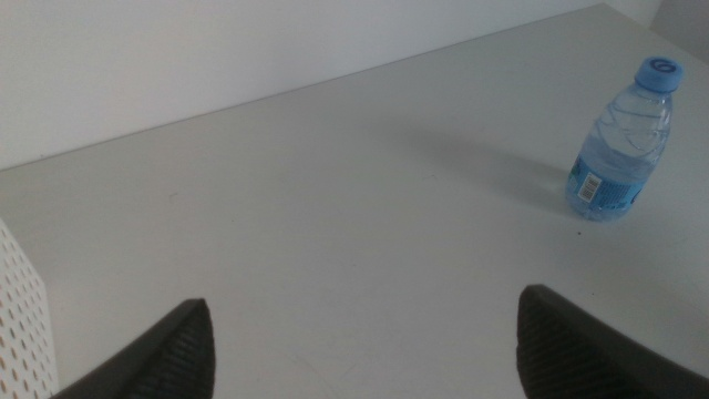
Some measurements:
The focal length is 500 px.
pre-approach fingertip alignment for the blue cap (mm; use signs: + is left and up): [-238, 20]
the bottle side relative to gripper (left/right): right
